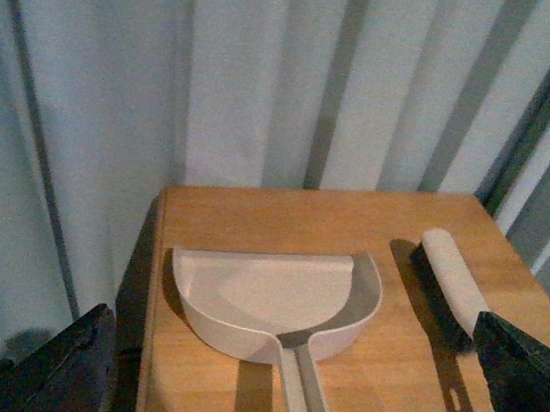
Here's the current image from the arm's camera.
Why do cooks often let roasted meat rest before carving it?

So it keeps more of its juices.

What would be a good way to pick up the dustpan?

Grip it by its handle.

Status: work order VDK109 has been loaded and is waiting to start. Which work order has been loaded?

The loaded work order is VDK109.

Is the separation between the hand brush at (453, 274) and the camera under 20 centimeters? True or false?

False

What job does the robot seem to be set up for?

It seems to be set up for sweeping the tabletop with a brush and dustpan.

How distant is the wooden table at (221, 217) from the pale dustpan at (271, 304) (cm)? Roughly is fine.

16 centimeters

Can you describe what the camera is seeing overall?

A pale dustpan and a brush with dark bristles and a light-coloured back rest on a brown wooden surface. Light grey curtains hang behind it, and dark gripper fingers show at the left and right edges.

